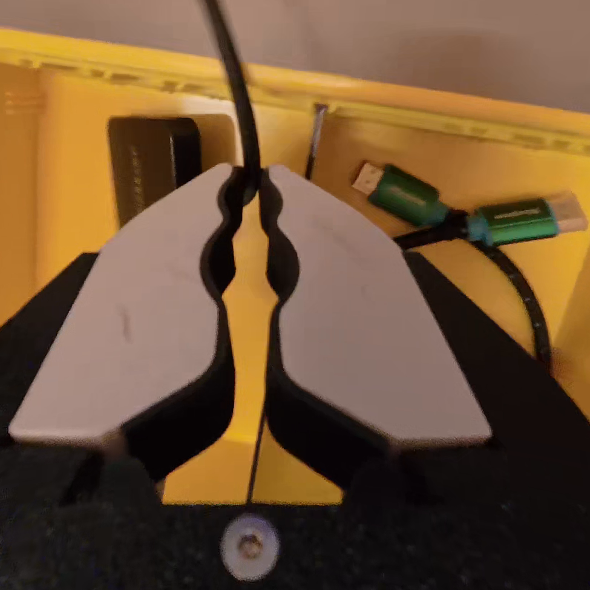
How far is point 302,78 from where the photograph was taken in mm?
112

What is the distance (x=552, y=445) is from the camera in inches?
2.74

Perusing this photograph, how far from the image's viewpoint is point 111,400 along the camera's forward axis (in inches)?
2.71

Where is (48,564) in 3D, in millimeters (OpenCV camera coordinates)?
(-25, 25, 51)

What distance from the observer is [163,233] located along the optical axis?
0.096 m

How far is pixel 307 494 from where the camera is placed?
0.267m

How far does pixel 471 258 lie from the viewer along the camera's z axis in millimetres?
231

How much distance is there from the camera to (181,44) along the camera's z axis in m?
0.198

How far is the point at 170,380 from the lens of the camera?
0.072m

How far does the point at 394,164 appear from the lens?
0.210 metres
